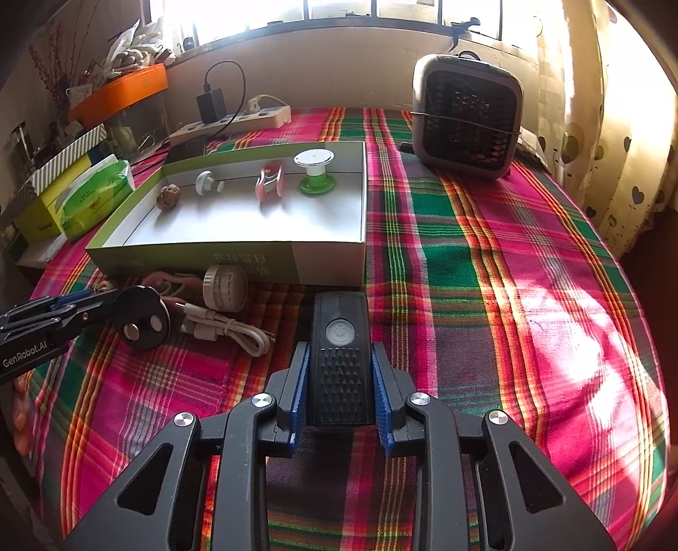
Could you check which is nearer to the camera, the plaid cloth at (487, 263) or the small grey heater at (466, 115)?
Answer:
The plaid cloth
Give the depth of the round button at (340, 332) relative to the camera. Answer in centimeters.
Answer:
Around 11.2 cm
Is the round button at (340, 332) more than 3 cm in width?
Answer:
No
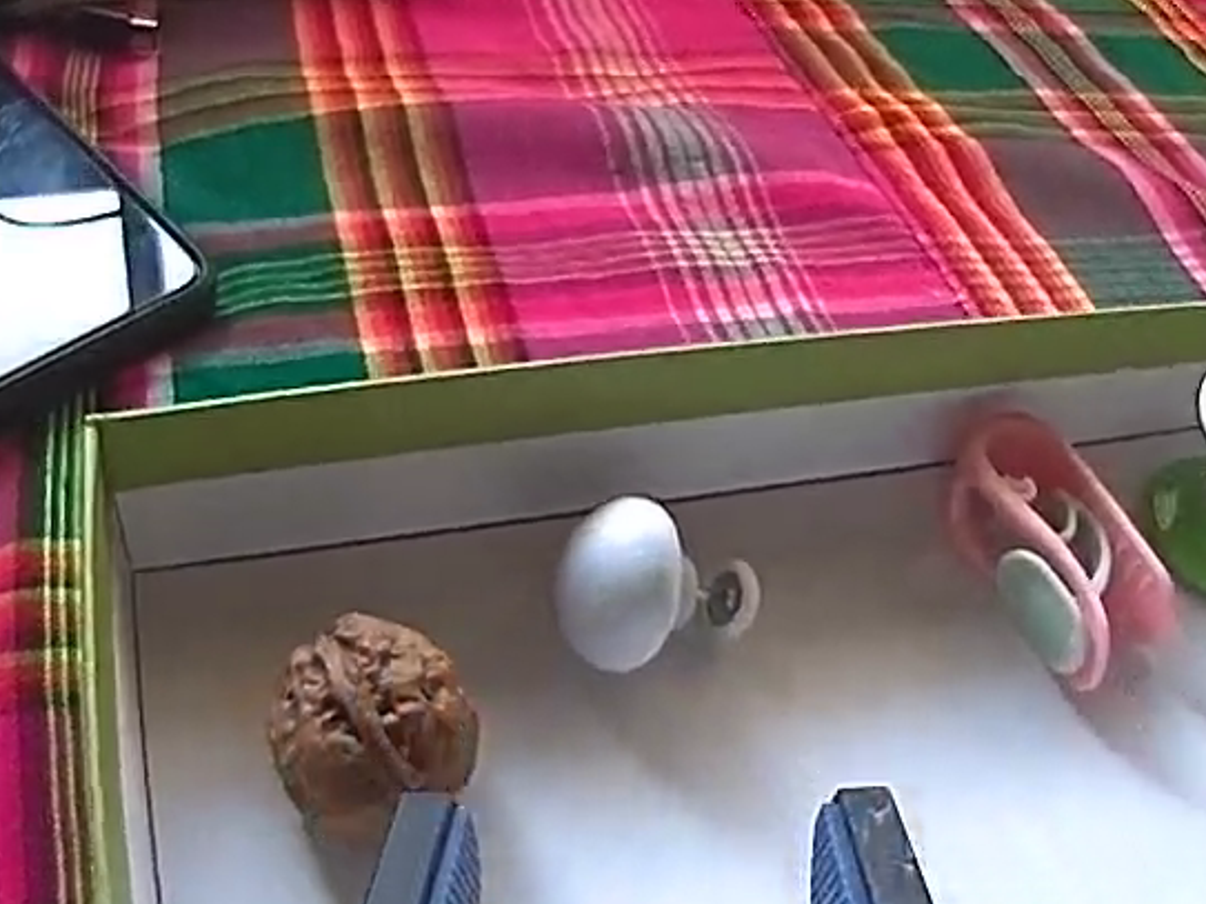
Could you check which is nearer to the camera, the pink clip at (1038, 536) or the brown walnut at (372, 714)?
Answer:
The brown walnut
Give the depth of the white knob at (627, 580) relative to the camera. Answer in centimeters.
Answer:
Around 19.3 cm
Is the white knob at (627, 580) more than 5.1 cm in width?
Answer:
No
